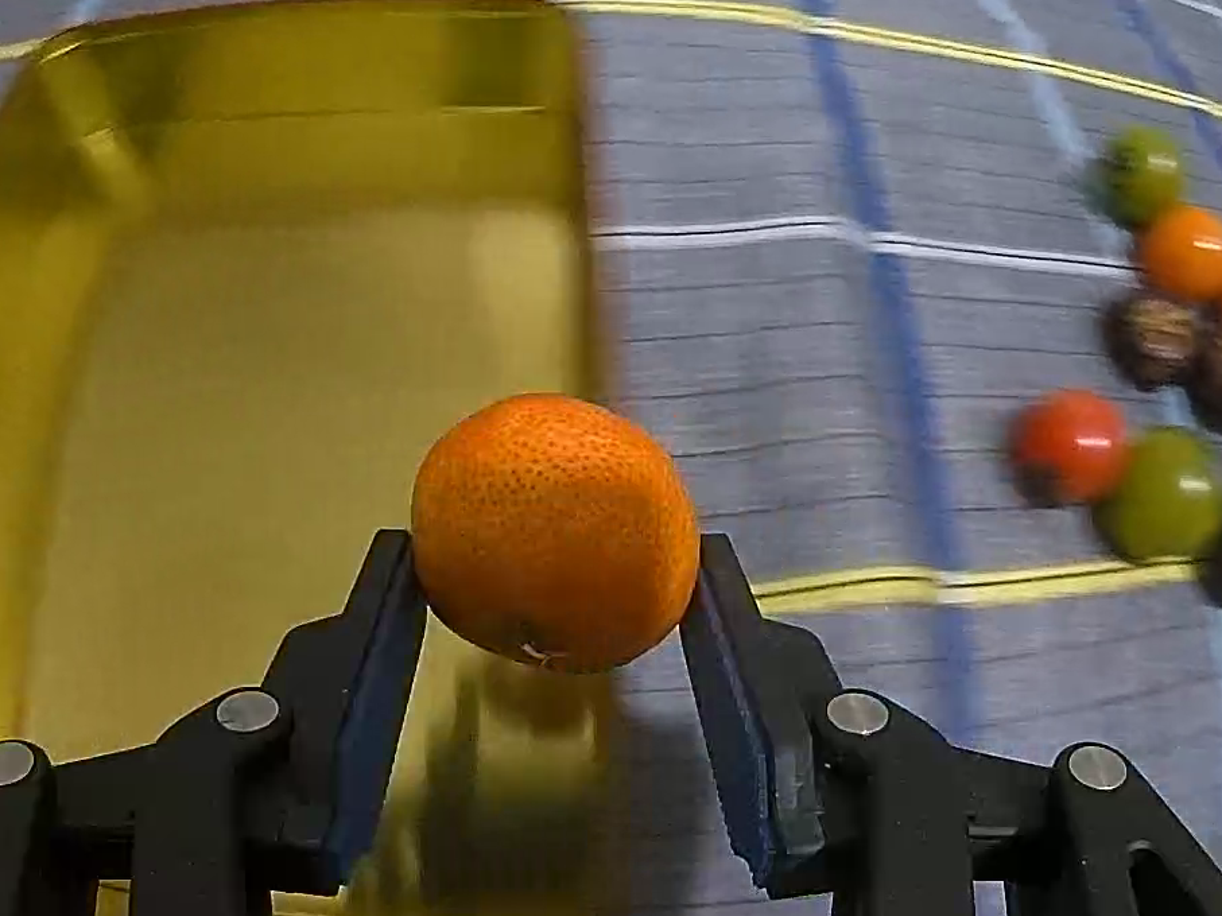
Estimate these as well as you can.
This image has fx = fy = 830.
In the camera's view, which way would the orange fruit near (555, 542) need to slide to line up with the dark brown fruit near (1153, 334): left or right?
Right
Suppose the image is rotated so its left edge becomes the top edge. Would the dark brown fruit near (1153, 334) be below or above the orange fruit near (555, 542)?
Below
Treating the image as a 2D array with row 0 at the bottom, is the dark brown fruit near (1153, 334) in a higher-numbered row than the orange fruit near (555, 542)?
Yes
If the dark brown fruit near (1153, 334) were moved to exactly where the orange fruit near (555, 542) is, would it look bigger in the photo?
Yes
